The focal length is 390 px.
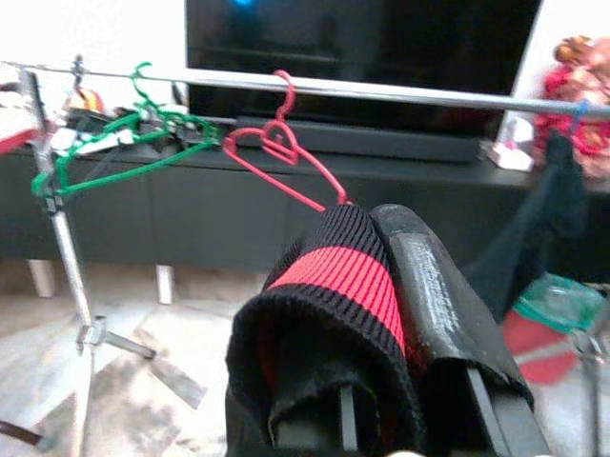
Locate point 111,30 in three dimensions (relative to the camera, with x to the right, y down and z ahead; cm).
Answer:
(-61.6, -61.0, 121.0)

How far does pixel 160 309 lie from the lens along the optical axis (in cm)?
138.9

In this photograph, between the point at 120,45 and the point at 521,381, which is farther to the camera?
the point at 120,45

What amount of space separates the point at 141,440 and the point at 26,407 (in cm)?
33.0

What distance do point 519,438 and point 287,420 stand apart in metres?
0.04

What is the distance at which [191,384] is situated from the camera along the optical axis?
1139 mm

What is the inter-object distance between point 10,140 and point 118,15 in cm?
73.9

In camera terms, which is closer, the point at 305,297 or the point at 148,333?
the point at 305,297

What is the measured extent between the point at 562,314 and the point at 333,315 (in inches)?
44.99

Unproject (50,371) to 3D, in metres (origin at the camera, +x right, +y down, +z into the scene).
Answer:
(-0.745, 0.427, 1.116)

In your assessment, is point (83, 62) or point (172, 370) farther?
point (172, 370)

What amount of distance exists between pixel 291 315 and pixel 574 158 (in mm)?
763

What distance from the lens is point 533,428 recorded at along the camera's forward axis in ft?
0.21

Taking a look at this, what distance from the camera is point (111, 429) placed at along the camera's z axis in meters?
0.98

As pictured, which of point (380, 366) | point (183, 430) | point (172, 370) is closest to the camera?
point (380, 366)

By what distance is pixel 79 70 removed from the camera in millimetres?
614

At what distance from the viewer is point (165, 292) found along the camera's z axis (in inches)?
52.51

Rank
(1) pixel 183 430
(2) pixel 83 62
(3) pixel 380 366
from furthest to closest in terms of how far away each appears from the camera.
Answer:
(1) pixel 183 430 → (2) pixel 83 62 → (3) pixel 380 366

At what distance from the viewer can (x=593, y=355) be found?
776 millimetres

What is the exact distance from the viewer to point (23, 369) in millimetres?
1111

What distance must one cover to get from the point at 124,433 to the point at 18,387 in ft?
1.14

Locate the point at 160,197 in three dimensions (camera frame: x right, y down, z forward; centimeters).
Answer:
(-38.9, -7.2, 102.4)

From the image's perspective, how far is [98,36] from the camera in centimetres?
121.6
